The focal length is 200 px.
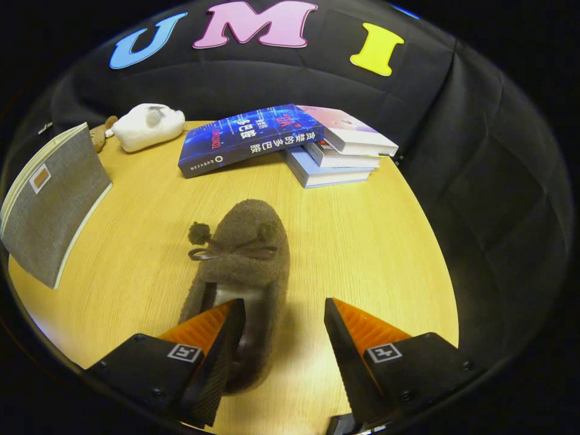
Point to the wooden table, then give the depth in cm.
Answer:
[369,241], 28.7 cm

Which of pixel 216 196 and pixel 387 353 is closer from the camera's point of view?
pixel 387 353

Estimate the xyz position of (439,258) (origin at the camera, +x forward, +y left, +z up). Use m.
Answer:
(0.278, -0.272, -0.081)

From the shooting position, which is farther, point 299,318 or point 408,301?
point 408,301

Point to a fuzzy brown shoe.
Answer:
[245,260]

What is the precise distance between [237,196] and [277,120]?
0.198 meters

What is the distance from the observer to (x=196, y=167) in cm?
31.5

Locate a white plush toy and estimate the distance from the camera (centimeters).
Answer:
[148, 125], 32.2 centimeters

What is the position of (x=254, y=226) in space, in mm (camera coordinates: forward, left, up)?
(195, 35, -11)

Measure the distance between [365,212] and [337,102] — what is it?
1.740ft

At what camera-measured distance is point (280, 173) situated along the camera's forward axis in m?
0.375

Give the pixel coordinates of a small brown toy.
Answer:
[100, 134]

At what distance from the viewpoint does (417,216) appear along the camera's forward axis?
13.53 inches

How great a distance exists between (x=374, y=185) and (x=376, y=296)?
0.270 metres

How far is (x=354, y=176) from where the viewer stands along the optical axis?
1.281ft

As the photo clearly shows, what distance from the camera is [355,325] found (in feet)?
0.321

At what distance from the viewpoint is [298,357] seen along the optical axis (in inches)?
6.31

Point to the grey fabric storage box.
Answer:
(52, 205)

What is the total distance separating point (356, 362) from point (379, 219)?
0.299 meters

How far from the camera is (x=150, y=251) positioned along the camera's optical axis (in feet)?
0.721

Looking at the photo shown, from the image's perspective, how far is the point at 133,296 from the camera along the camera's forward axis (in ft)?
0.560

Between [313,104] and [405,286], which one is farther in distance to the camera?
[313,104]
